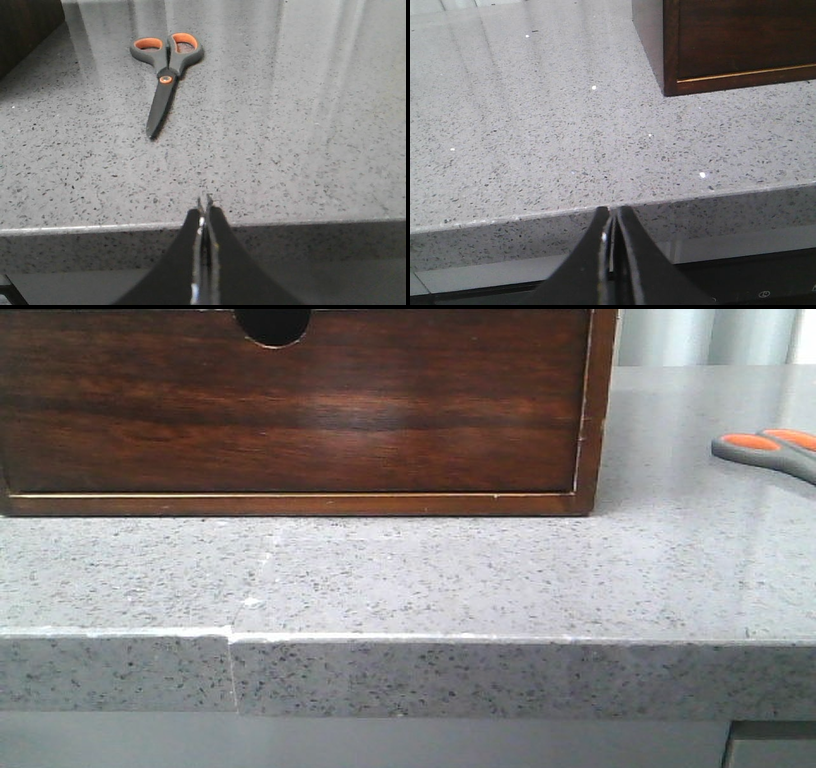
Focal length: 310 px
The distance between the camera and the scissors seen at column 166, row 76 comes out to 0.280 m.
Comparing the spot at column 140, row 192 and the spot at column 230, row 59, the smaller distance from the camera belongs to the spot at column 140, row 192.
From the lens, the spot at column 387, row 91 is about 0.276 m away.
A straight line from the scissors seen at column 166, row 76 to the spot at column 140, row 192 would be 0.132 m long.
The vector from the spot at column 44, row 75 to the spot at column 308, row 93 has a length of 0.249 m.
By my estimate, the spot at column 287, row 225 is 0.164 m from the camera.
